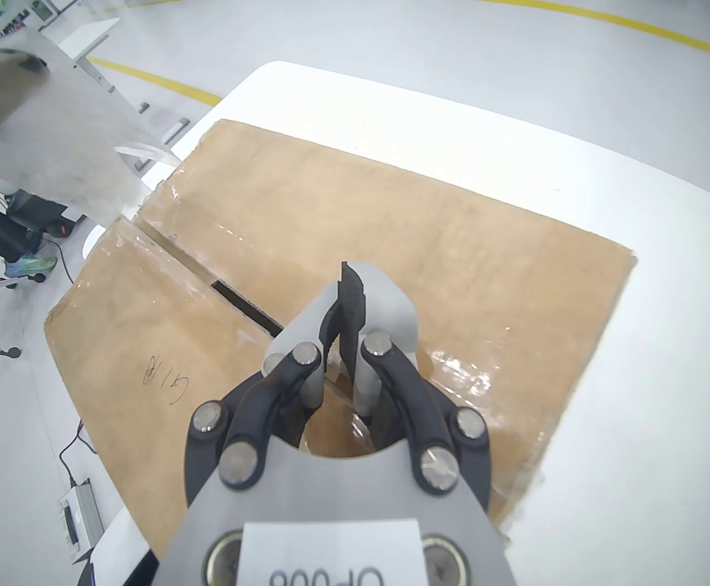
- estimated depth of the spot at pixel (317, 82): 50.3 cm.
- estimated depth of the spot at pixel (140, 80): 232.1 cm.
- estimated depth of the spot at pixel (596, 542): 17.6 cm.
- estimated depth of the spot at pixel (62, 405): 115.9 cm.
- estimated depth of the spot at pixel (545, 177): 29.9 cm.
